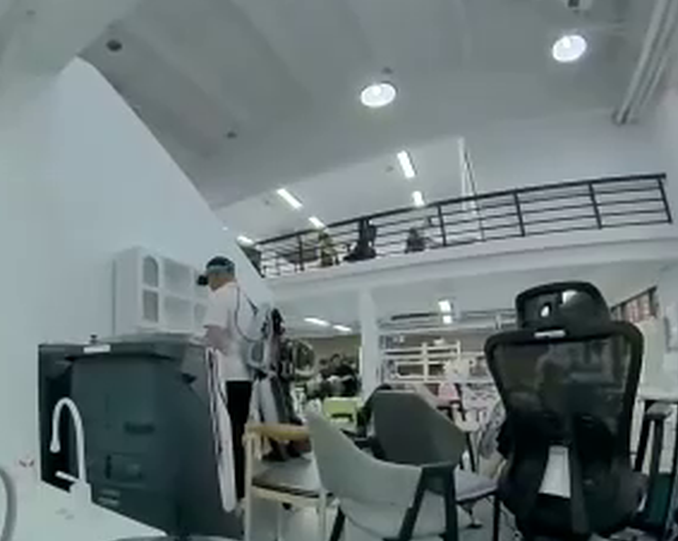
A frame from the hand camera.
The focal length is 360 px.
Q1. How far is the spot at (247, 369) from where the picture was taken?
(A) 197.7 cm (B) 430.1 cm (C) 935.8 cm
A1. (A)

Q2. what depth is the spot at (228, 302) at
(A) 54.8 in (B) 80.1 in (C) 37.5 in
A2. (B)

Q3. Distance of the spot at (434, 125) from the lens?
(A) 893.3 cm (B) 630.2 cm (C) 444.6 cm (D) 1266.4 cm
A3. (B)

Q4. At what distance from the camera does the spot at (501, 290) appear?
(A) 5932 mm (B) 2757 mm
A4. (A)

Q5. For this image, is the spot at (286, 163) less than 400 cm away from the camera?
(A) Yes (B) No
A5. (B)

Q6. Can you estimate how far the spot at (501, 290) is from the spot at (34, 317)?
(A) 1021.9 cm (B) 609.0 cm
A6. (B)

